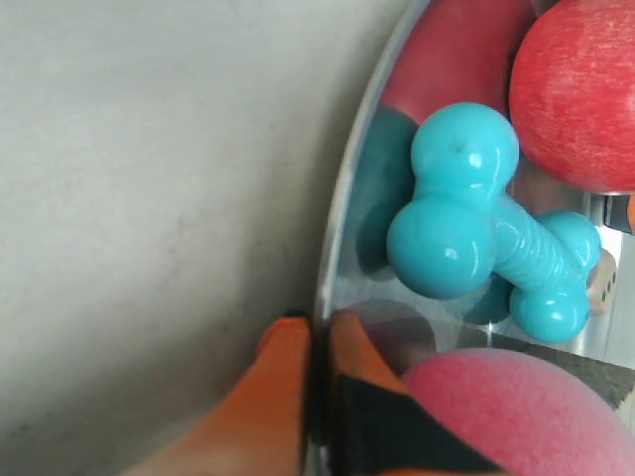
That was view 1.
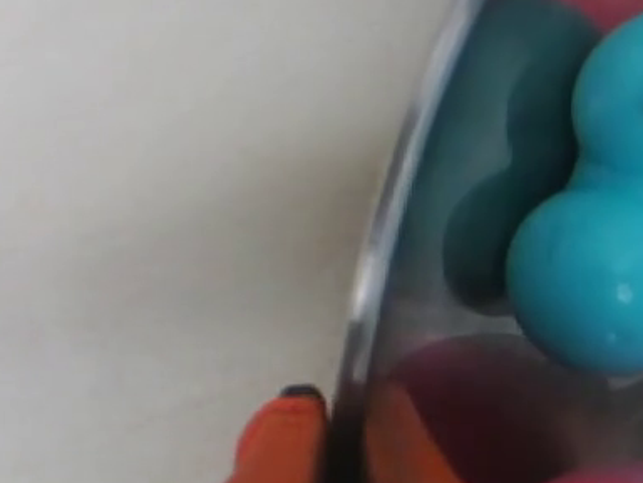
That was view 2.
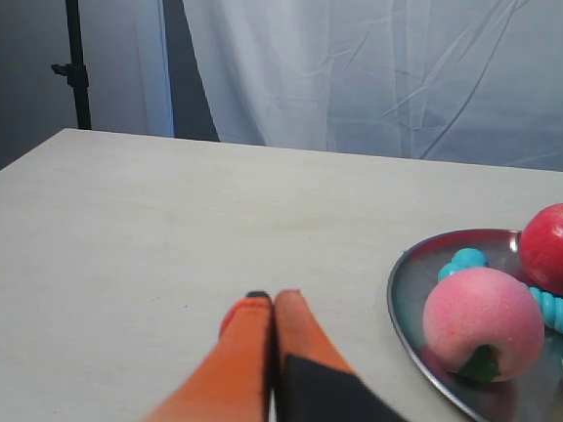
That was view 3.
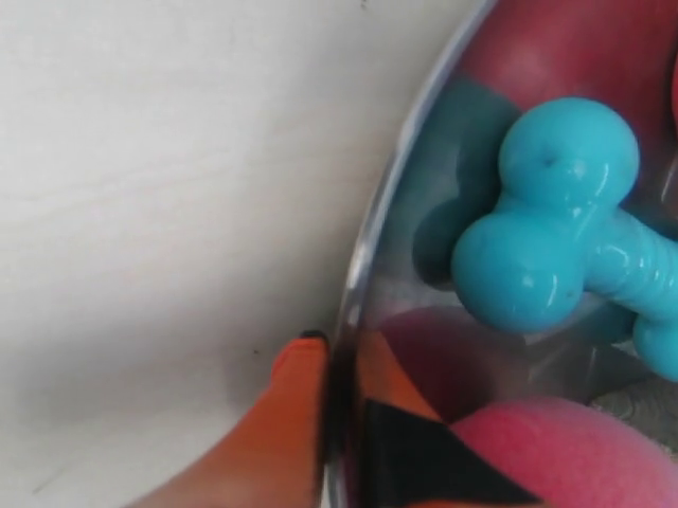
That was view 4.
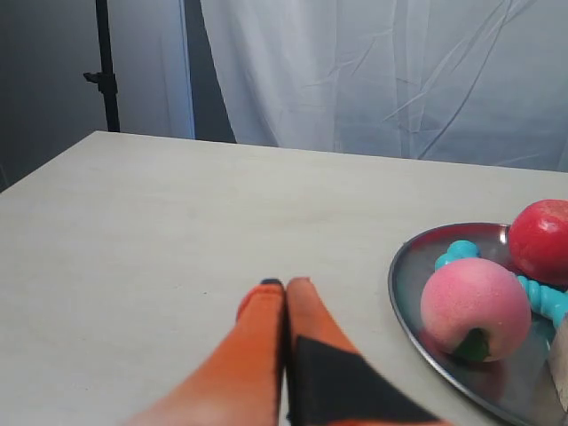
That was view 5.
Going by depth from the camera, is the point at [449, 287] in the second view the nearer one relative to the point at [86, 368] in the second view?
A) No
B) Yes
B
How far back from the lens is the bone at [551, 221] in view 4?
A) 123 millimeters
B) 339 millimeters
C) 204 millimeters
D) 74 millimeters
A
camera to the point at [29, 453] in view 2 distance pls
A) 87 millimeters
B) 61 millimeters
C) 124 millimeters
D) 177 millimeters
D
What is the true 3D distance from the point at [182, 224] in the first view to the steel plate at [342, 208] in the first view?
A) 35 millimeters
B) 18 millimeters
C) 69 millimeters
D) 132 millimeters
A
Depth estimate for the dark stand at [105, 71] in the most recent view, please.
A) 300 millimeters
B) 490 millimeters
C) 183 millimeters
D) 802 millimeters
D
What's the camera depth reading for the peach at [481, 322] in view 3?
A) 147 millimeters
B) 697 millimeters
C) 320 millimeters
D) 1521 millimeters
C
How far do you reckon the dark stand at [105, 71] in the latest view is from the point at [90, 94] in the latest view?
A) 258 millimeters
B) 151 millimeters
A
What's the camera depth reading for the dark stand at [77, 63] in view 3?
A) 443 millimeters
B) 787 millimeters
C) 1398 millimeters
B
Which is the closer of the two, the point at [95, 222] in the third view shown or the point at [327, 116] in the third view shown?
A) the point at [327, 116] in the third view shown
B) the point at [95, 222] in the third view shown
B
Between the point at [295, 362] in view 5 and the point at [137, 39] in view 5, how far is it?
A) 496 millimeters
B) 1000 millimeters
B
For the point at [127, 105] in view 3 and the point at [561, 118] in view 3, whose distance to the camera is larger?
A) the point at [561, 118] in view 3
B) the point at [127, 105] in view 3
B
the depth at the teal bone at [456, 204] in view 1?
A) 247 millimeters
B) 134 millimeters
B
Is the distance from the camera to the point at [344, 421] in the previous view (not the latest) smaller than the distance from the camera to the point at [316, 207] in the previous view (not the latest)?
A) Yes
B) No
A
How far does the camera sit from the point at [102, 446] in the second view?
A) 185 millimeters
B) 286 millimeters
A
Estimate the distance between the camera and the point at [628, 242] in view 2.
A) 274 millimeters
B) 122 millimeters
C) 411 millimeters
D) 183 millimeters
B
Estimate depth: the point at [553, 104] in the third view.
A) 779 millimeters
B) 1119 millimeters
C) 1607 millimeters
A
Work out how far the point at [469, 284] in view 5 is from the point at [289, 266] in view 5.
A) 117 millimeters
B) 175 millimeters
B
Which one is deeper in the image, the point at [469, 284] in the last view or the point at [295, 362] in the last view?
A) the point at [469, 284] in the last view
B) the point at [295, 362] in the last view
A
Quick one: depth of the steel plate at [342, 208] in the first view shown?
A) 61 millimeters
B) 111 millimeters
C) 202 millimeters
B
